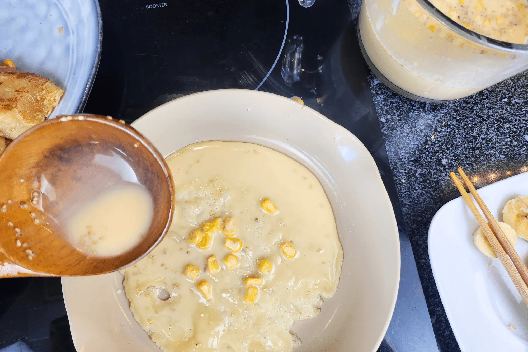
From the camera's point of view, which is nearer: pixel (83, 202) or the banana slice near (485, 243)?
(A) pixel (83, 202)
(B) the banana slice near (485, 243)
A
how far away is pixel (322, 196) from the camera in this shot
(A) 632mm
(B) 330mm
B
What's the distance from my viewpoint to pixel (227, 173)?
(A) 222mm
(B) 326mm
B
